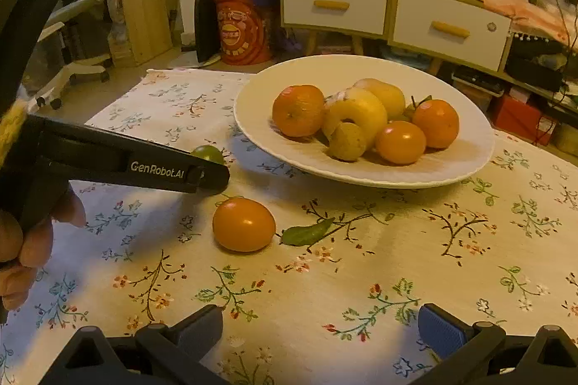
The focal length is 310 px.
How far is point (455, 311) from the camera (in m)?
0.16
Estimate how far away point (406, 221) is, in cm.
19.9
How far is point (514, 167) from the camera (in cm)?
24.8
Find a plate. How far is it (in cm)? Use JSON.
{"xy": [331, 73], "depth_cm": 28.5}
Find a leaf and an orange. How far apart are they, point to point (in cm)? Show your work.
Leaf: pixel (310, 235), depth ≈ 19.5 cm
Orange: pixel (298, 107), depth ≈ 19.9 cm
Difference across the image ≈ 8.8 cm
Depth difference = 19.9 − 19.5 = 0.4 cm
Distance = √(difference across the image² + depth difference²) = √(8.8² + 0.4²) = 8.8 cm
